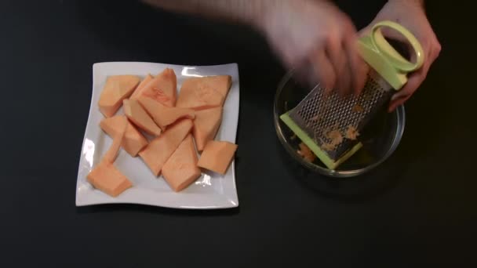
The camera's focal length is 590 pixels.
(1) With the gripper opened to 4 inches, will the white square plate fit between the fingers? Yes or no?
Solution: no
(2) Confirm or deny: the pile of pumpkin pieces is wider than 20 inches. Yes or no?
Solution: no
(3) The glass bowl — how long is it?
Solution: roughly 8.1 inches
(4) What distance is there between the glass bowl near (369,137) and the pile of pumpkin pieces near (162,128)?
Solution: roughly 13.5 inches
